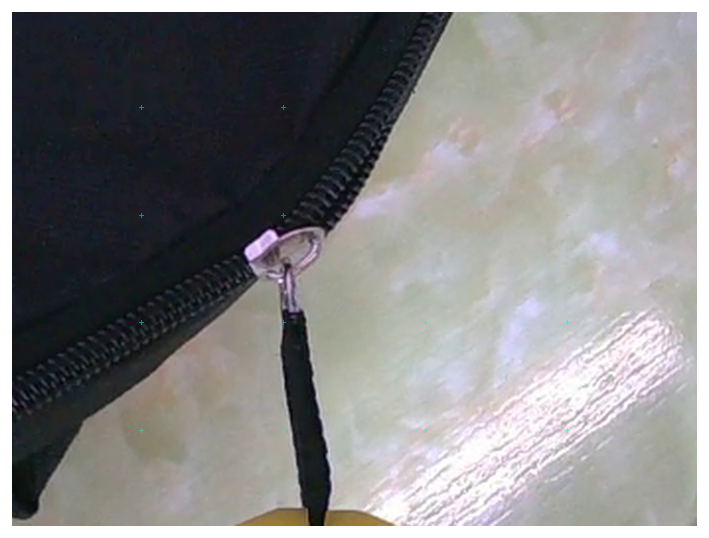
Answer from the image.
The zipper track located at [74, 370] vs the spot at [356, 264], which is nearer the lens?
zipper track located at [74, 370]
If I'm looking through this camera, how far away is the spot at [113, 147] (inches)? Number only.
7.2
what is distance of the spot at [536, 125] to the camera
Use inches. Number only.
8.6
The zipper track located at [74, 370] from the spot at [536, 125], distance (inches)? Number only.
5.6
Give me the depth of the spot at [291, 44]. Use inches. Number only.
7.5
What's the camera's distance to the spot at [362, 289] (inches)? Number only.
8.2
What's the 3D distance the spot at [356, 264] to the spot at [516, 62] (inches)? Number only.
2.8
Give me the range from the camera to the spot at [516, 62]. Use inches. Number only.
8.5
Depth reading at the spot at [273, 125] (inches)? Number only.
7.5
